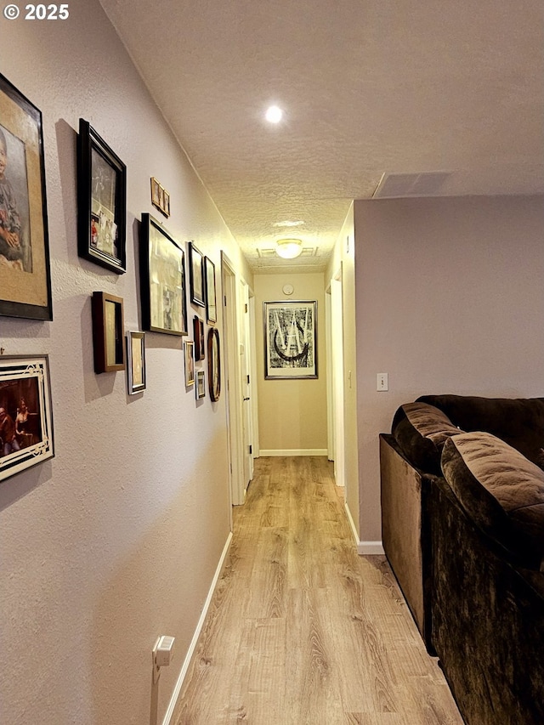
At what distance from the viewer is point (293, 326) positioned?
5.76m

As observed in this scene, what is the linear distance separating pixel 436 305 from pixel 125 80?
7.50ft

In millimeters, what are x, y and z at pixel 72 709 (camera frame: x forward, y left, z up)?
(980, 429, -747)

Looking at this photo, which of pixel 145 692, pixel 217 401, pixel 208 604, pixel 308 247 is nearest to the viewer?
pixel 145 692

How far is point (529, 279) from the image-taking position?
9.88ft

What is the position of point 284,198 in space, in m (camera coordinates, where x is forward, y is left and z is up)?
(2.87, -0.08, 1.03)

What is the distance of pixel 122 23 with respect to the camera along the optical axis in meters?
1.30

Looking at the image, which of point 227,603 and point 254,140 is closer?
point 254,140

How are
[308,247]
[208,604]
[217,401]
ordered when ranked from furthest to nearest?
[308,247]
[217,401]
[208,604]

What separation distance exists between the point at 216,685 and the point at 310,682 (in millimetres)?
394

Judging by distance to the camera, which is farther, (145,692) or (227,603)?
(227,603)

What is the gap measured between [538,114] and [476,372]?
1.59m

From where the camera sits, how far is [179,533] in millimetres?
1898

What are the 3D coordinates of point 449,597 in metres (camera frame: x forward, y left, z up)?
(1.72, -0.67, -0.88)

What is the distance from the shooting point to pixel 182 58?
147 cm

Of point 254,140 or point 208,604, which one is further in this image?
point 208,604

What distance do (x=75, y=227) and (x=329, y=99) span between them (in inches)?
46.2

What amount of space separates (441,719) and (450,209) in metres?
2.73

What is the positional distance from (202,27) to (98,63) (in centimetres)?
34

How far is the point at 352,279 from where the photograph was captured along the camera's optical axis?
10.3ft

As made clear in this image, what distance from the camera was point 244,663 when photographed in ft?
6.68

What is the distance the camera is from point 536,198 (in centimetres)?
299

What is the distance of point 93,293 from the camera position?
1.13m
